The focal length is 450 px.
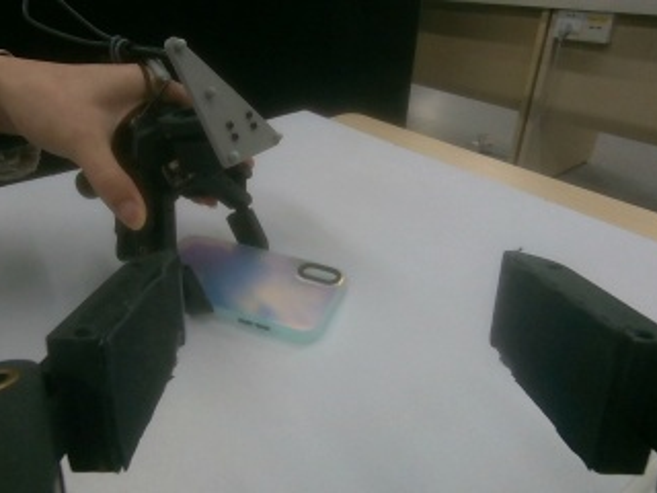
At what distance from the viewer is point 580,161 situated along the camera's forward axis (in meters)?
2.04

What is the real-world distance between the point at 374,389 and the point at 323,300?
8.3 cm

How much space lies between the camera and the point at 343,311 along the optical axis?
12.22 inches

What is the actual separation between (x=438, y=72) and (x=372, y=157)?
154.6 cm

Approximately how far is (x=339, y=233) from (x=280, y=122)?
314 mm

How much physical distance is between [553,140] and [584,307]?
6.410 ft

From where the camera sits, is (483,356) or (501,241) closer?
(483,356)

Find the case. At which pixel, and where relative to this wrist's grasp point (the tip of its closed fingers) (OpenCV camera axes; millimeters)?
(269, 286), offset (-45, 23, 217)

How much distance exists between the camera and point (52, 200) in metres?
0.46

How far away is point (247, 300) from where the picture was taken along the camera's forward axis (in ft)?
1.04

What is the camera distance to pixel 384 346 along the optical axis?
0.929 ft

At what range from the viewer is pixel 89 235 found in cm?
39.7

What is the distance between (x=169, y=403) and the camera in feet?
0.81

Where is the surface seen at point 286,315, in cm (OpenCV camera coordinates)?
(-2.9, 4.7, 30.7)

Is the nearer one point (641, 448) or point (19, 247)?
point (641, 448)

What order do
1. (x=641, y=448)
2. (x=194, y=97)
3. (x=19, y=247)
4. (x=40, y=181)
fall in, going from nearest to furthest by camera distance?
(x=641, y=448) < (x=194, y=97) < (x=19, y=247) < (x=40, y=181)

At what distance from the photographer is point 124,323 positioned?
66mm

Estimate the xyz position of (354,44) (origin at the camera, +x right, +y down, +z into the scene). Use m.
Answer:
(0.084, -0.677, 1.497)
